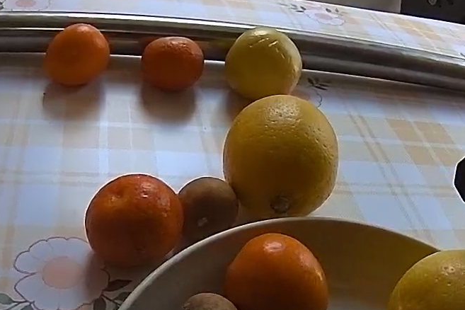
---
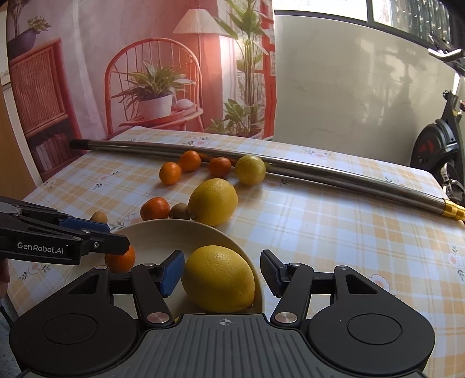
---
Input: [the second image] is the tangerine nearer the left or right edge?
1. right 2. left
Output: 2
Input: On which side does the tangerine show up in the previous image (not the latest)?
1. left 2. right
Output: 1
